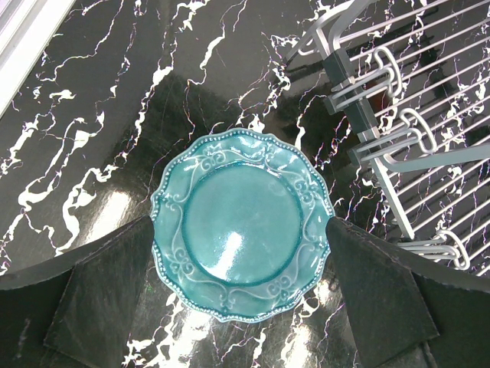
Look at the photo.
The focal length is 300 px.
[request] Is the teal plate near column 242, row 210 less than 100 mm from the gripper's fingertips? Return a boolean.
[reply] false
